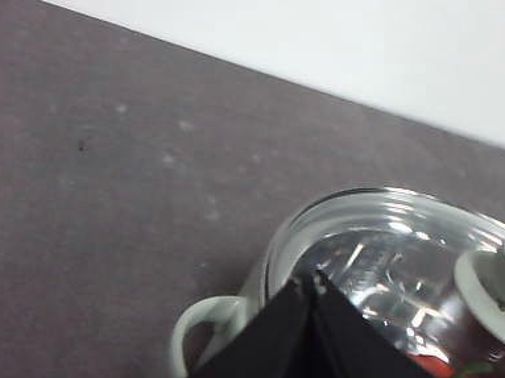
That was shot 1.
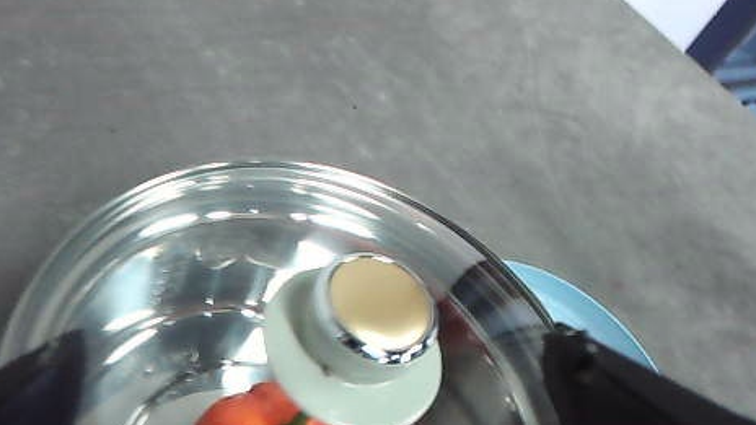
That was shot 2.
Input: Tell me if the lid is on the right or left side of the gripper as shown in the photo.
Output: Left
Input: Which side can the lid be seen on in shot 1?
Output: Right
